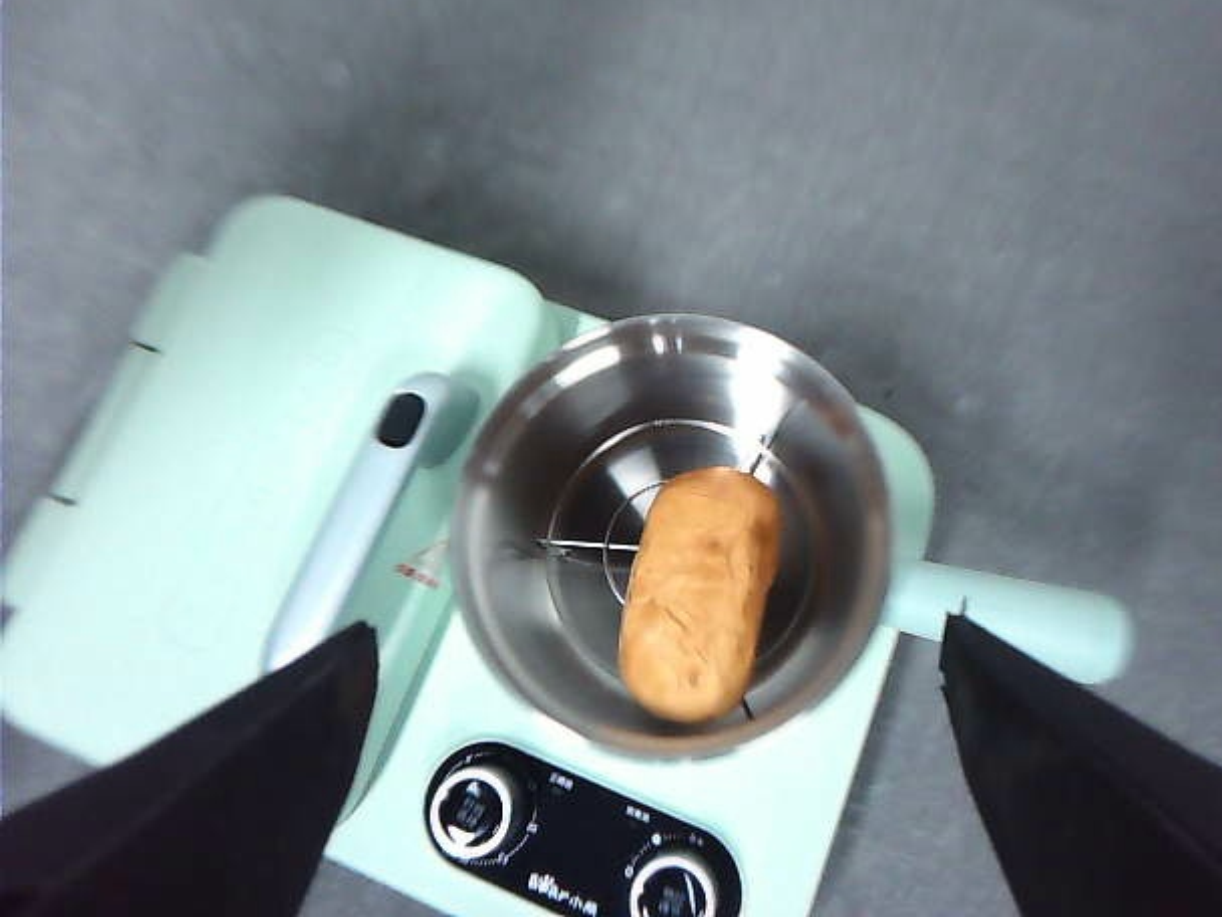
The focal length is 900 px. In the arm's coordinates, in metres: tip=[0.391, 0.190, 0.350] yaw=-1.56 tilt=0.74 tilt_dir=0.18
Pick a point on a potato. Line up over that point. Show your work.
Potato: pixel (704, 570)
Spot straight below the gripper: (742, 719)
Error right in the picture ~ -0.011 m
Error up in the picture ~ 0.047 m
Picture right, in the arm's axes = (cos(yaw), sin(yaw)) = (cos(-1.56), sin(-1.56)) = (0.011, -1.000)
Picture up, in the arm's axes = (-sin(yaw), cos(yaw)) = (1.000, 0.011)
Move = error right * picture right + error up * picture up = -0.011 * (0.011, -1.000) + 0.047 * (1.000, 0.011) = (0.047, 0.012) m
New position = tip + move = (0.391, 0.190) + (0.047, 0.012) = (0.438, 0.202) m
Distance to move = sqrt(0.047**2 + 0.012**2) = 0.049 m
Lined up to begin with (within 0.02 m)? 0.049 >= 0.02, so no
